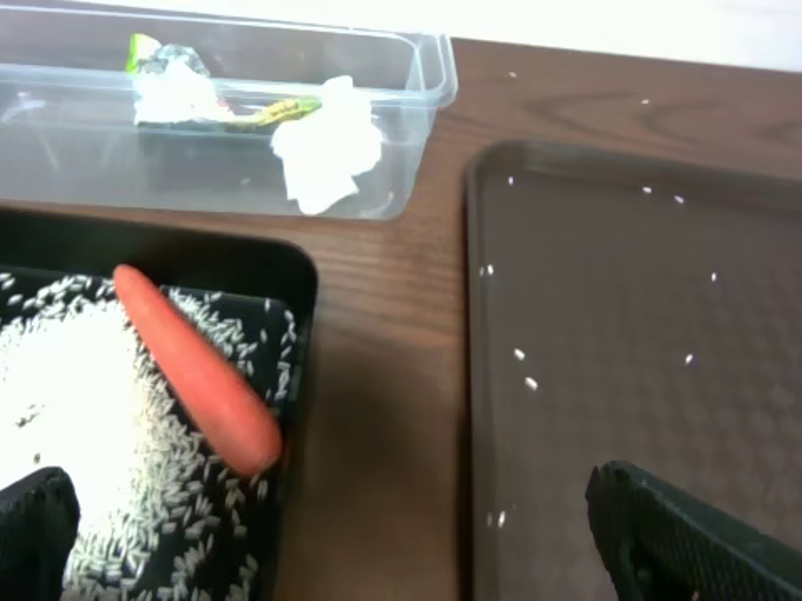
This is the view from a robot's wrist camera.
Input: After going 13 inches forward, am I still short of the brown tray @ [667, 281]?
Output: no
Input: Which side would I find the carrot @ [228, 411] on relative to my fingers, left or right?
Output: Relative to the gripper, the carrot @ [228, 411] is on the left.
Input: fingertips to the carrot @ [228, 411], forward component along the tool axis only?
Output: To be level with the carrot @ [228, 411], the gripper must still advance 4.8 inches.
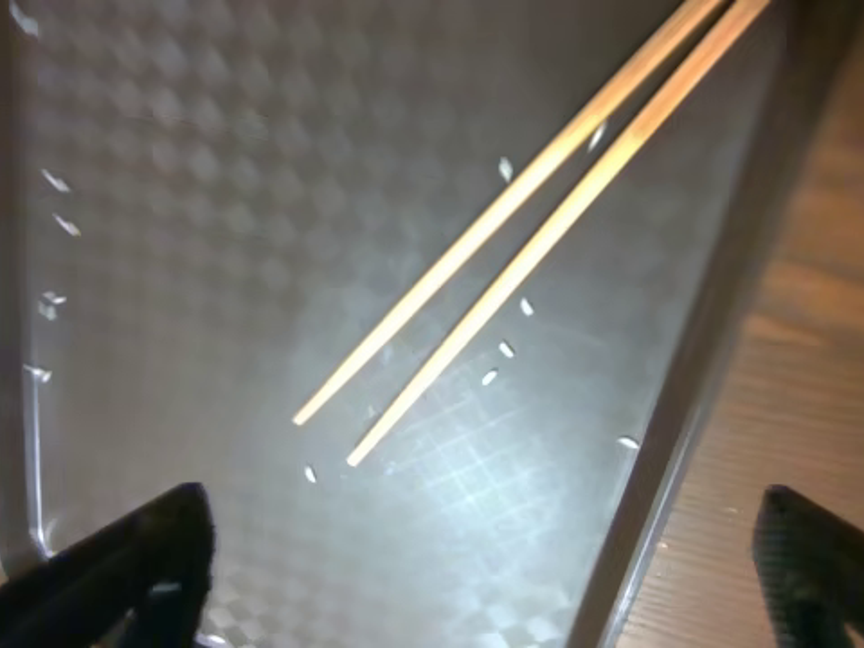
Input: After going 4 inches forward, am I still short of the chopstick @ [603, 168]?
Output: yes
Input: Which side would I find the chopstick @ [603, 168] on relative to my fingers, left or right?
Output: Relative to the gripper, the chopstick @ [603, 168] is on the right.
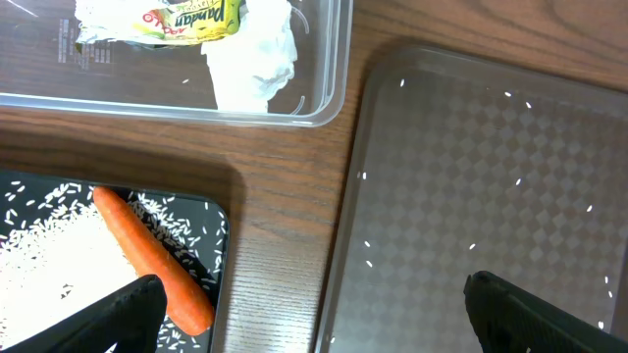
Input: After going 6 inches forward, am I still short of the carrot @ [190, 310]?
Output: no
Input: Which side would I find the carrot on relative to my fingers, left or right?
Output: Relative to the gripper, the carrot is on the left.
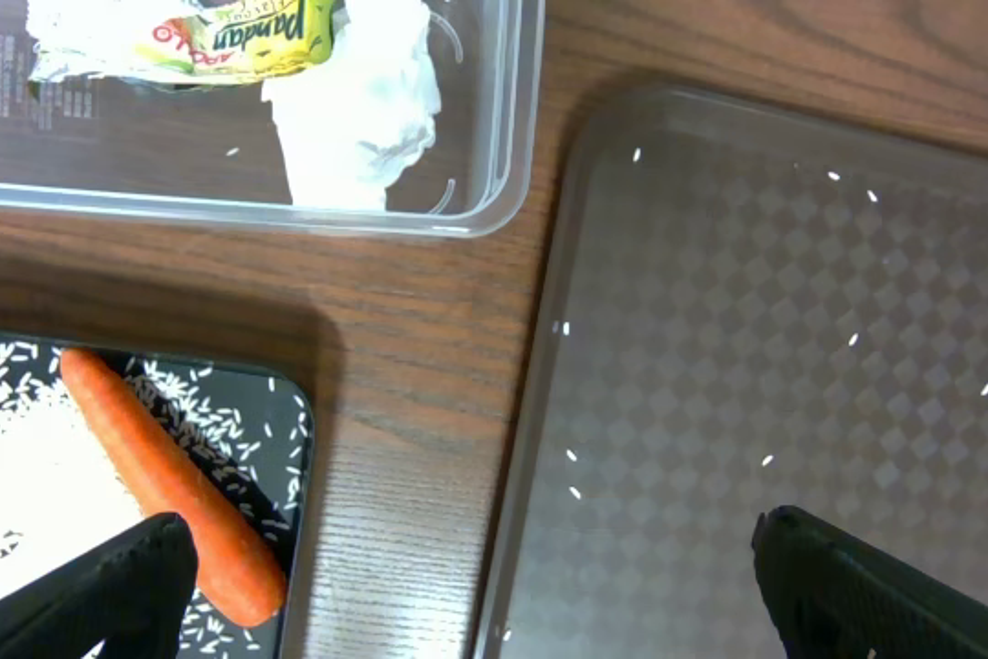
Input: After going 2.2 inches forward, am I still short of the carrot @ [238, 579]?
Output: yes
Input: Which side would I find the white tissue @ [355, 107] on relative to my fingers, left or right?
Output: Relative to the gripper, the white tissue @ [355, 107] is on the left.
